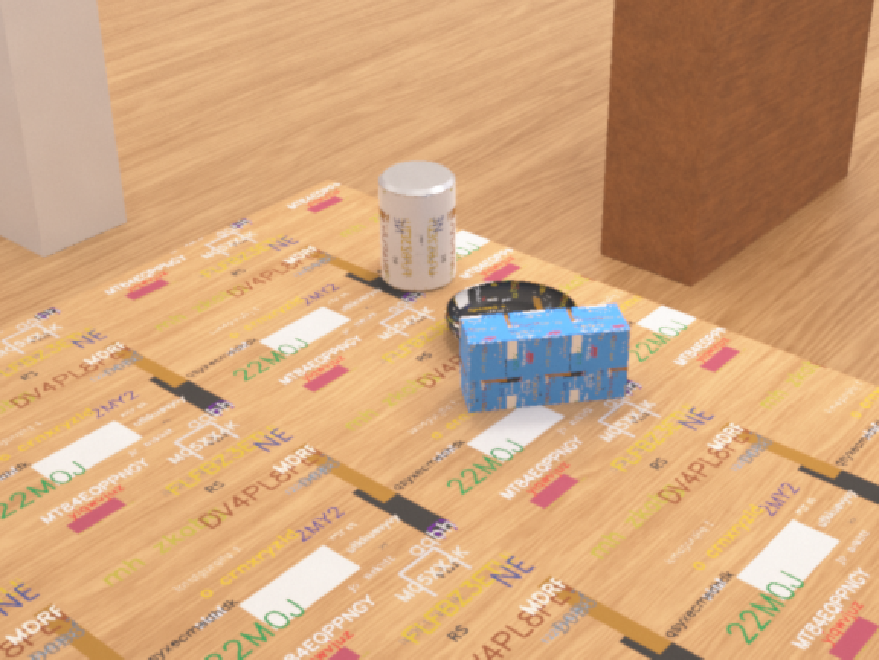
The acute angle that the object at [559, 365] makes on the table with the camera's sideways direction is 9 deg.
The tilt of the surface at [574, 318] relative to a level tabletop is 0 deg.
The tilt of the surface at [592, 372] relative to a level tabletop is 90 deg.
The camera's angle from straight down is 59 deg.
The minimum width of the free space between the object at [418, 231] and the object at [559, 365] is 6 inches.
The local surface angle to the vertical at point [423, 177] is 90 deg.
